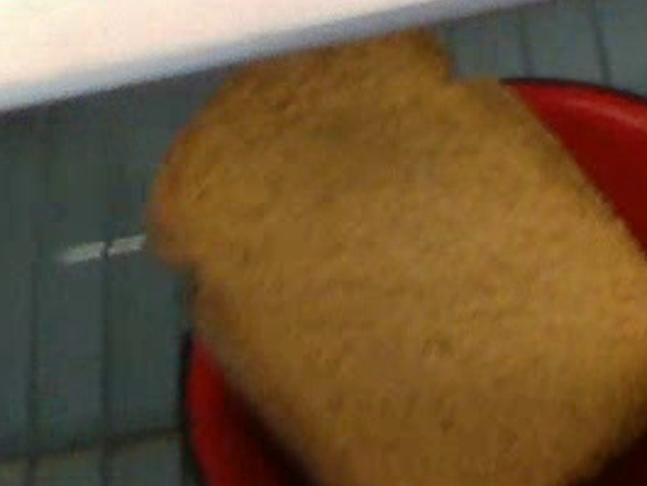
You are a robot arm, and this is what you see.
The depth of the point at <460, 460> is 14.0 inches.
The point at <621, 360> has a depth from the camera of 14.0 inches.
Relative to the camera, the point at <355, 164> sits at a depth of 14.0 inches.
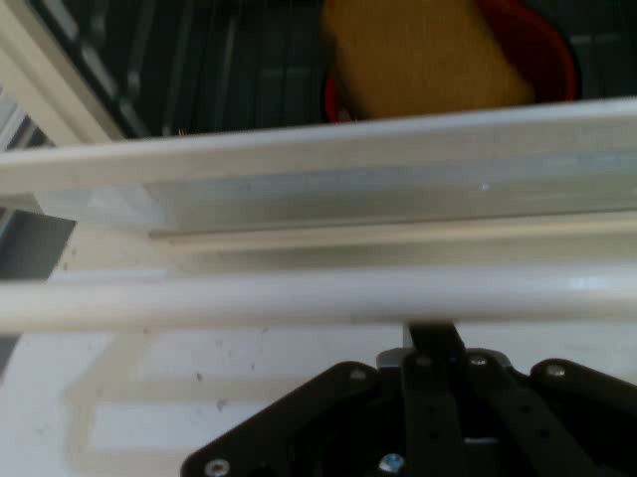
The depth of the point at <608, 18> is 19.2 inches.
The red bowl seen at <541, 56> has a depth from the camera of 14.9 inches.
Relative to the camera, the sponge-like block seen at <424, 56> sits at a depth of 15.2 inches.
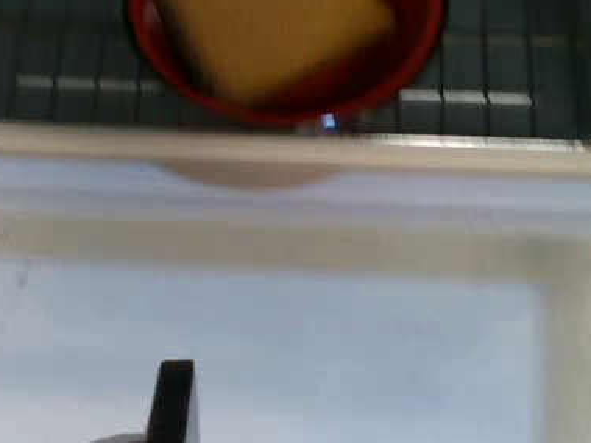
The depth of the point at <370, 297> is 20.0 inches.
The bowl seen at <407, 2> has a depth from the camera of 18.8 inches.
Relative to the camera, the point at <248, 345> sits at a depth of 19.5 inches.
